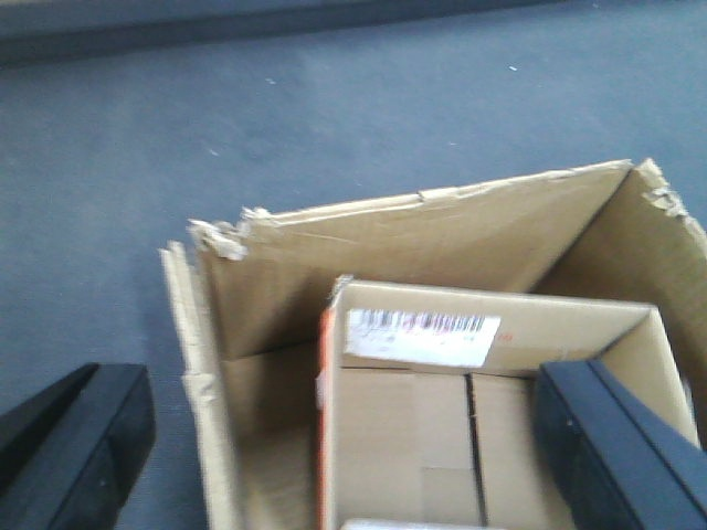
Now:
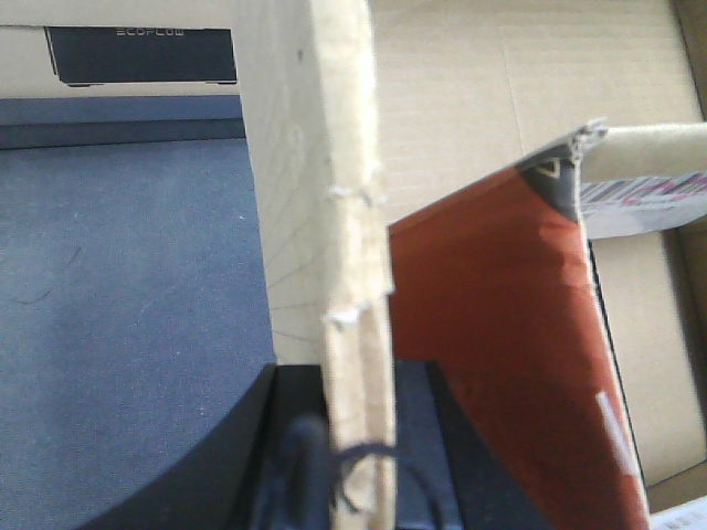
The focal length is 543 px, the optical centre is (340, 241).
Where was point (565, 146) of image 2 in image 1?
moved
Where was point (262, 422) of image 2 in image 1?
on the gripper
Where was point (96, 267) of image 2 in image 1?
[82, 214]
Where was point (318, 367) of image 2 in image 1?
on the gripper
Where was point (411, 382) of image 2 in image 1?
on the gripper
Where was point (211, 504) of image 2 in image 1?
on the gripper
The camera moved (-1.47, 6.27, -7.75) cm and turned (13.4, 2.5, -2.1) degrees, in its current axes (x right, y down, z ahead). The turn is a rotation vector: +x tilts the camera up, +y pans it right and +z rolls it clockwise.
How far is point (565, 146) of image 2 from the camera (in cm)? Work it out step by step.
Match in image 1: it moved, so can't triangulate
Estimated depth ≈ 13.0 cm
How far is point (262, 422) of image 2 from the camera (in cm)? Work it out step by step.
Match in image 1: it moves with the camera, so can't triangulate
Estimated depth ≈ 8.6 cm
